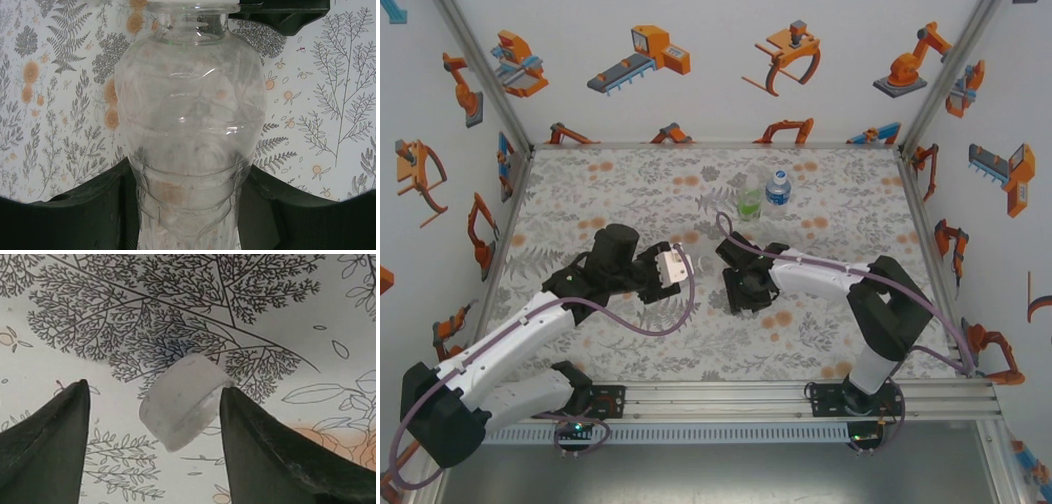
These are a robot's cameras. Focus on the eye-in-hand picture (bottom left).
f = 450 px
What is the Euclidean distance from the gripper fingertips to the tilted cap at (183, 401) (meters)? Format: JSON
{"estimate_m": 0.015}
